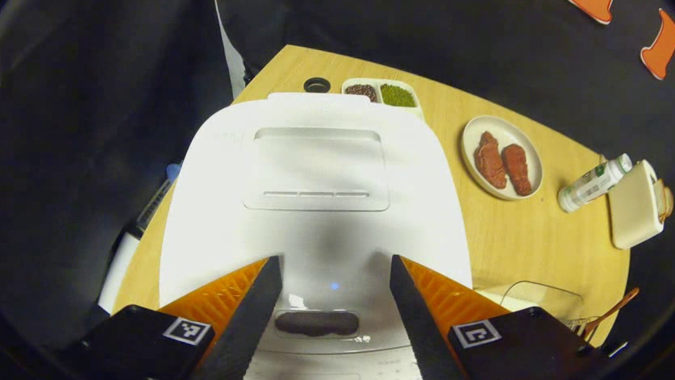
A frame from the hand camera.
Input: distance camera pixel [275, 252]
(Unit: inches) Just the number.
Output: 6.6
Input: Roughly how far is the wooden table seen at [530, 248] from the white rice cooker seen at [316, 191] in the actual scene, in inches? Just the number.
Output: 16.6
Input: What's the camera depth reading for the white rice cooker seen at [316, 191], in inches? Just the number.
Output: 7.6
Input: I need the actual distance from pixel [339, 63] to pixel [264, 235], not the on-screen one. (Unit: inches) Just the number.
Output: 21.8
